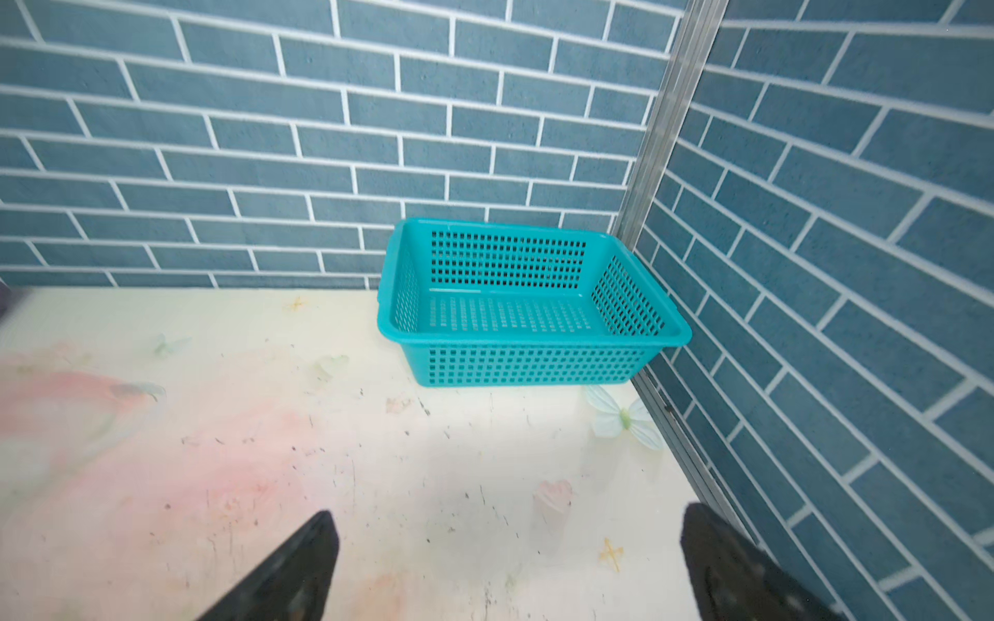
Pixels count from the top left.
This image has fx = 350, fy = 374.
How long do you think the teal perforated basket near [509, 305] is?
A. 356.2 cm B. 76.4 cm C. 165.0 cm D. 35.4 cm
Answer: D
